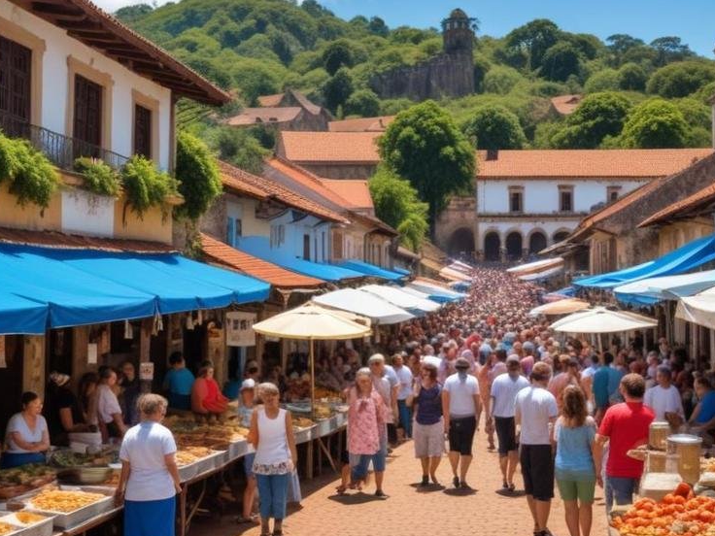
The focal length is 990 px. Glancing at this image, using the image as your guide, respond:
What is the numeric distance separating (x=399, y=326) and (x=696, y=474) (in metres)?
24.0

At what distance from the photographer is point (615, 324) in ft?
53.8

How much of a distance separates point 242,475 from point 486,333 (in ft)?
66.0

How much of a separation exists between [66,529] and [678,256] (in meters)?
17.3

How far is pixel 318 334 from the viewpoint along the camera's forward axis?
1372cm

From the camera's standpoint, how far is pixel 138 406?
831cm

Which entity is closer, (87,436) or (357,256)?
(87,436)

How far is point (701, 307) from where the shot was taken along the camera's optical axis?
8.88 m

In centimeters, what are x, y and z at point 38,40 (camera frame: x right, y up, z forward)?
(-408, 291, 1256)

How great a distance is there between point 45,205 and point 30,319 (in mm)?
4166

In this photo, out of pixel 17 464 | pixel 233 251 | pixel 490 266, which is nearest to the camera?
pixel 17 464

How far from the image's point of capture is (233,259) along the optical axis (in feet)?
63.6

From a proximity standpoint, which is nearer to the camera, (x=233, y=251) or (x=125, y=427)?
(x=125, y=427)

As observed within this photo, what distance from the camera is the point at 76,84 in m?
13.9

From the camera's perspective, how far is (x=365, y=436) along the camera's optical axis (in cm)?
1238

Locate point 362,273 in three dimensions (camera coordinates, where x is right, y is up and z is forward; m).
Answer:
(0.16, -0.17, 31.23)

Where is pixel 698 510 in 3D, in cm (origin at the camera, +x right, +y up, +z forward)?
(222, -158, 649)

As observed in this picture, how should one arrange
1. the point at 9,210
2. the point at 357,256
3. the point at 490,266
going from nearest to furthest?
the point at 9,210 < the point at 357,256 < the point at 490,266

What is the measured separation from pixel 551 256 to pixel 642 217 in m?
38.2

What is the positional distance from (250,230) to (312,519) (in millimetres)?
13775

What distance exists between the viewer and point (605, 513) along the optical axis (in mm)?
11299

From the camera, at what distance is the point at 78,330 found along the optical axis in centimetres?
1345

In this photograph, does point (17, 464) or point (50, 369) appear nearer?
point (17, 464)
